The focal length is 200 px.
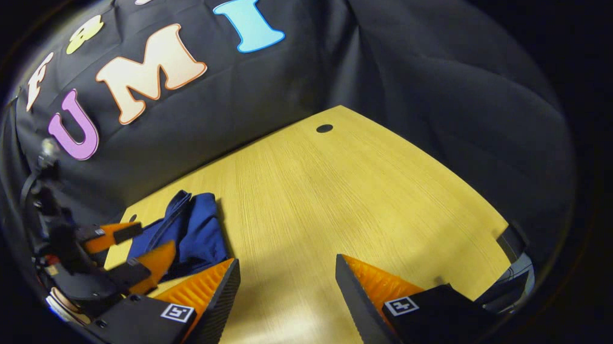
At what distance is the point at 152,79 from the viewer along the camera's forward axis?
1.430 ft

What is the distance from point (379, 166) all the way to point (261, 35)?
61.4 cm

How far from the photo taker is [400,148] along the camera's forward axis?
457 mm

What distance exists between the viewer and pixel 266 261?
32.2 centimetres

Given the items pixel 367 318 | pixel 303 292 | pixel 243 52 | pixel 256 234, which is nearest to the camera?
pixel 367 318

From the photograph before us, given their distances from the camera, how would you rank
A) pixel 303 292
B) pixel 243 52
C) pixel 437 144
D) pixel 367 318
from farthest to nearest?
pixel 437 144, pixel 243 52, pixel 303 292, pixel 367 318

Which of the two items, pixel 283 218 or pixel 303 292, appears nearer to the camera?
pixel 303 292

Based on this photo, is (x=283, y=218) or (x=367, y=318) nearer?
(x=367, y=318)

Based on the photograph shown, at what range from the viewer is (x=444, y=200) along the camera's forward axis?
0.998 ft

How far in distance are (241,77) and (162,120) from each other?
334 mm

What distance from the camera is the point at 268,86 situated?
62.5cm

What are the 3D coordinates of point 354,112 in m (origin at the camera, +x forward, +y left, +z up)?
(0.684, -0.182, 0.254)

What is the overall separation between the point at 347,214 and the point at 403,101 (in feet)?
2.437

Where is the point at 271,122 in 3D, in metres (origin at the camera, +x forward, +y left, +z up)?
(0.709, 0.131, 0.216)

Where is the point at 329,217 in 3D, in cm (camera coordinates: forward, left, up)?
(36.5, -4.6, -10.0)

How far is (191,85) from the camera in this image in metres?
0.518

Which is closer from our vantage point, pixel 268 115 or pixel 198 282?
pixel 198 282

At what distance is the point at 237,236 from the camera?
38.9 cm

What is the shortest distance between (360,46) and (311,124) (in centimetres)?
49.6

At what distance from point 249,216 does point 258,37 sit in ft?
2.167

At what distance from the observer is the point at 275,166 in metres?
0.557

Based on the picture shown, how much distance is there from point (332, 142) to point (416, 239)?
388 millimetres

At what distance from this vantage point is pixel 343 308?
21.7cm
